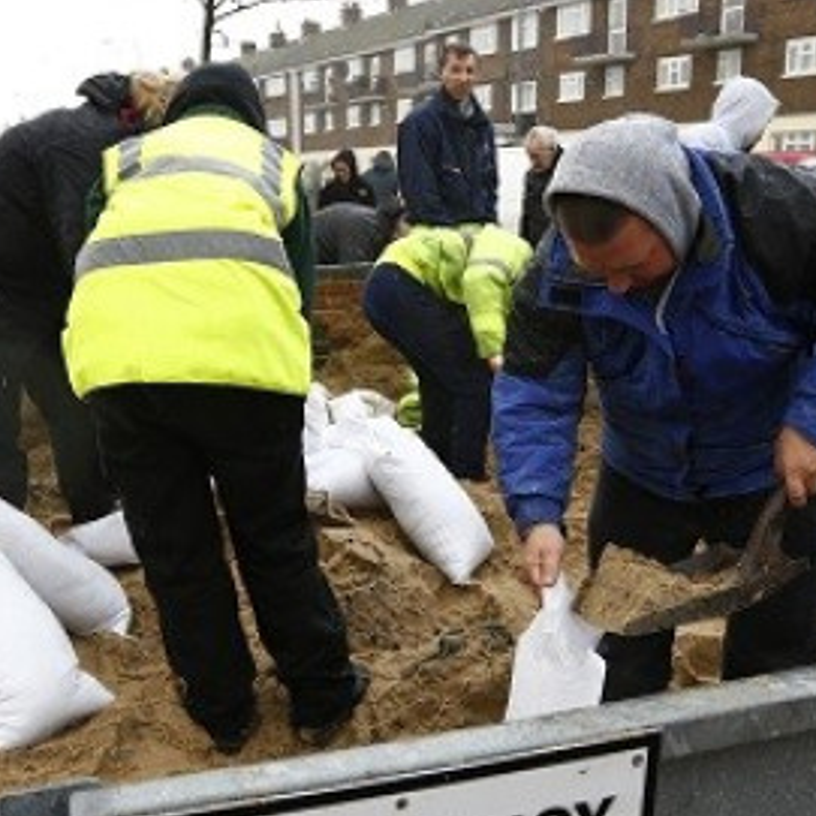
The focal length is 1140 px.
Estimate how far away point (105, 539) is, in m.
3.63
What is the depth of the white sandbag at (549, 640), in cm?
227.5
